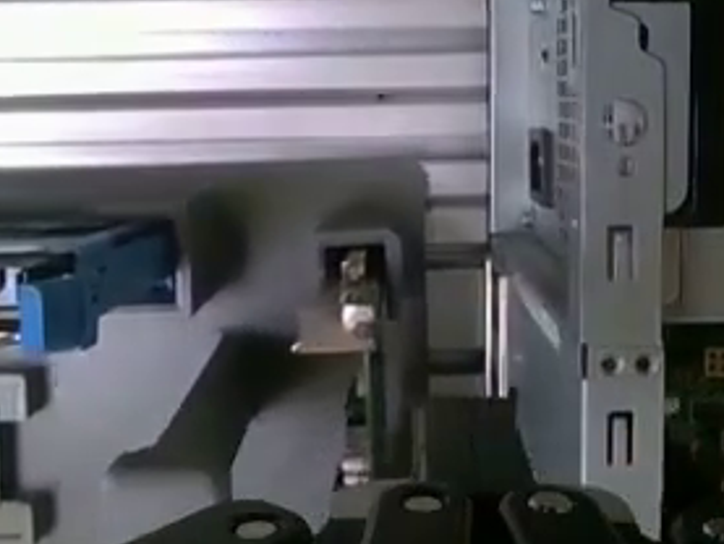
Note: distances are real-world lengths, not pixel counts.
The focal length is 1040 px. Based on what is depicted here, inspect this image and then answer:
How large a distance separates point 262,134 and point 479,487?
25.9 cm

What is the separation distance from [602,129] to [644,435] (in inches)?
2.49

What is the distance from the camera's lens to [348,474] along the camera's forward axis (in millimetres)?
317

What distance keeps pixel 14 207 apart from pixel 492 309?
0.580 feet

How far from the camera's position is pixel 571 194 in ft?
0.712

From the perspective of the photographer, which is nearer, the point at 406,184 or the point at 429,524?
the point at 429,524

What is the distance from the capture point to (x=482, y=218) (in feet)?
1.239

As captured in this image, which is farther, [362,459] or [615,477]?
[362,459]

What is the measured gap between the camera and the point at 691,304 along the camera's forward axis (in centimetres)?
22.6

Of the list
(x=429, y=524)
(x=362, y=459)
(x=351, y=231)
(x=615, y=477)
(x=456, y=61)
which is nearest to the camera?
(x=429, y=524)

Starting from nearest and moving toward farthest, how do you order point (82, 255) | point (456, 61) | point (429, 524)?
point (429, 524) → point (82, 255) → point (456, 61)

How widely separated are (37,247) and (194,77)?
12.4 centimetres

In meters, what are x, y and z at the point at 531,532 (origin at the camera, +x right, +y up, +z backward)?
(0.018, -0.028, -0.115)

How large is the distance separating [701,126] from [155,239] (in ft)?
0.588

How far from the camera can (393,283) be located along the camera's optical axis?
1.114 feet

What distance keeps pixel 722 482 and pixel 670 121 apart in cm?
21.0

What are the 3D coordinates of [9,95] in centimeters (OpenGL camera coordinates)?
(-12.8, 6.4, -37.3)

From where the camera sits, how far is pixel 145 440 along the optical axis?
386mm

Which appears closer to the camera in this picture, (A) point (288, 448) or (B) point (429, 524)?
(B) point (429, 524)

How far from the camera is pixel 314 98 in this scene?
371 mm

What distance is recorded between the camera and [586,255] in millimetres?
209

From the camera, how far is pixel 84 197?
1.237 feet

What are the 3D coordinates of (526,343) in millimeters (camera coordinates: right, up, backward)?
(46, -19, -288)
